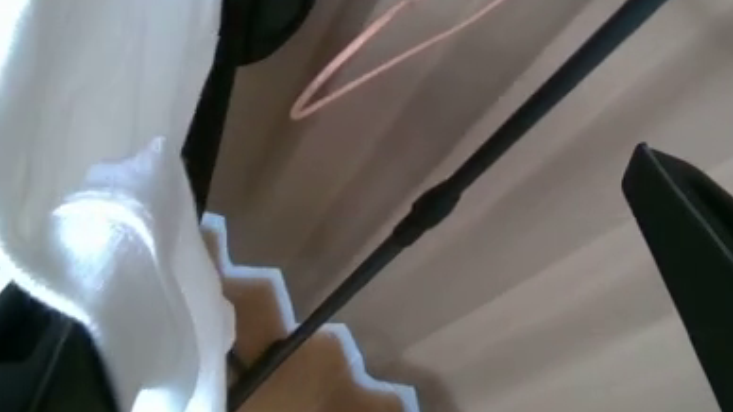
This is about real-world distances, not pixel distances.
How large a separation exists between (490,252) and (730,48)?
48.9 cm

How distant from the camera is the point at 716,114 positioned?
0.711 meters

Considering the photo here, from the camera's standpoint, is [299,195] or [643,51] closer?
[643,51]

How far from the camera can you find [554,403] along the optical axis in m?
1.120

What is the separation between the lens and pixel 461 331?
3.876 feet

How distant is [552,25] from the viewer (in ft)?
2.409

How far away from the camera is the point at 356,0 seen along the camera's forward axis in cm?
91.0

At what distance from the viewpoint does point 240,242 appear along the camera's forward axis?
1.415 m

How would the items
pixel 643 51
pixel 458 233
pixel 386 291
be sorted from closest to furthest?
pixel 643 51, pixel 458 233, pixel 386 291

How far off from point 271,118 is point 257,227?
0.980 ft

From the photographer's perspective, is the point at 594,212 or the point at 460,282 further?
the point at 460,282

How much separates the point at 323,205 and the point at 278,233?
0.541ft

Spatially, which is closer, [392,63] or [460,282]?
[392,63]

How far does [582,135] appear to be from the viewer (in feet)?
2.796

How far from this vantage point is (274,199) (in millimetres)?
1264

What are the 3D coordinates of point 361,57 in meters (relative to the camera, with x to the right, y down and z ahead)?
(-0.005, -0.229, 0.938)

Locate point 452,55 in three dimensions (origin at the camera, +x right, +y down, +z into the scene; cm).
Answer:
(12.5, -21.5, 86.9)

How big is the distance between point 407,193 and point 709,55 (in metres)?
0.483

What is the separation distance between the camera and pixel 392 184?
1045 millimetres

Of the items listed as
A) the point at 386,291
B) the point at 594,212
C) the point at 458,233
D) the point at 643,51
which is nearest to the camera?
the point at 643,51

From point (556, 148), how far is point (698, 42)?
23.9 centimetres

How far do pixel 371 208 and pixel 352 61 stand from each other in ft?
0.931

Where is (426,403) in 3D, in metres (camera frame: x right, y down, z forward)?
(0.137, 0.442, 1.376)
